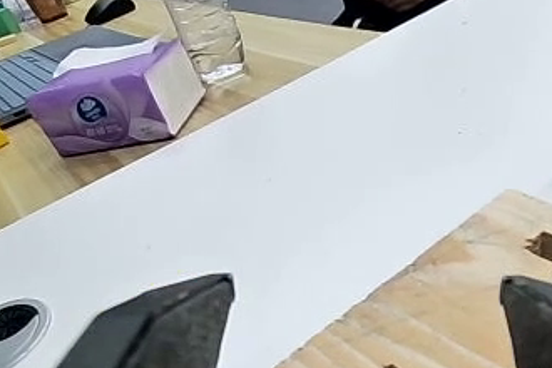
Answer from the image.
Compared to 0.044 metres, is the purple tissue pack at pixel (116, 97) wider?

Yes

